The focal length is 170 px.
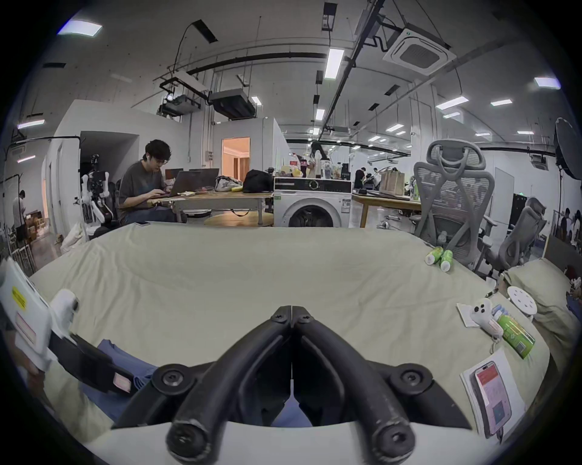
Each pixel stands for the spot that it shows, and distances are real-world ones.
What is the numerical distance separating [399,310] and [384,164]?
820.5 centimetres

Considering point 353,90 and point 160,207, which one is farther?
point 353,90

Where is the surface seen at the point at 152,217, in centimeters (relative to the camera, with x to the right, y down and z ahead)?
(-117.4, -12.9, 115.2)

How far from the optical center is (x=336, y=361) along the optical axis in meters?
0.06

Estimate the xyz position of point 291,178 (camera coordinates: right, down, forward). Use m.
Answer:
(0.004, -0.400, 1.223)

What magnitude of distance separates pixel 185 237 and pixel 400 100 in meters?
7.97

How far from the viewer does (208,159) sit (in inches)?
212.07

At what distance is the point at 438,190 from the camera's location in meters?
0.70

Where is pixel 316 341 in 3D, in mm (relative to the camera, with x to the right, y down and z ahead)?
(12, 51, 70)

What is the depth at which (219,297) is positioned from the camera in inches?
14.45

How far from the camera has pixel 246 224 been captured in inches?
57.50

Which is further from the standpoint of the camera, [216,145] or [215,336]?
[216,145]

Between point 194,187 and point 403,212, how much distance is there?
5.05 metres

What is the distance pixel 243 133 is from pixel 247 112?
81.5 centimetres

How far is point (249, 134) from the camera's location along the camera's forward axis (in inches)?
213.14

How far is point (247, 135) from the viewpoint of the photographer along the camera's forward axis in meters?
5.43

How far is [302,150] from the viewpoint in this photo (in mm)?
7405

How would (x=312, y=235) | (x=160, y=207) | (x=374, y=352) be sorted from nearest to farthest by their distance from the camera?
(x=374, y=352) < (x=312, y=235) < (x=160, y=207)

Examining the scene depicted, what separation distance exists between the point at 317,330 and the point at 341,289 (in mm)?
367

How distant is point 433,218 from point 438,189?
18.0 centimetres

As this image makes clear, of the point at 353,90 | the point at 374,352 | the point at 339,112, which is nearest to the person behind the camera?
the point at 374,352

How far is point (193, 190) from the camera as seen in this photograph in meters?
1.26

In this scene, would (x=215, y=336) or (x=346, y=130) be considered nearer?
(x=215, y=336)
